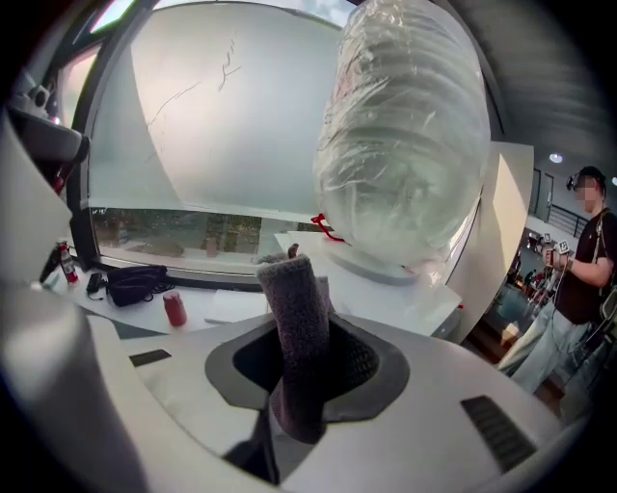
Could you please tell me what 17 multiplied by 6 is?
It is 102.

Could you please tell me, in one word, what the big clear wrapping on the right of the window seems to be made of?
Plastic.

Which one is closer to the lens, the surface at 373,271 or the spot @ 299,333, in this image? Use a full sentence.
In the comparison between the surface at 373,271 and the spot @ 299,333, the closer to the camera is the spot @ 299,333.

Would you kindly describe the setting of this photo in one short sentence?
It is an indoor space with white work surfaces beside a large window.

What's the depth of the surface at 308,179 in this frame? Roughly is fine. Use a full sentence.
The z-distance from the camera to the surface at 308,179 is 70 cm.

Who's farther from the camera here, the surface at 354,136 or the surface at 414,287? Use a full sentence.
From the camera's viewpoint, the farther of the surface at 354,136 and the surface at 414,287 is the surface at 414,287.

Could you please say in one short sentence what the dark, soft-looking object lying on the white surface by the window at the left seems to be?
It looks like a black bag.

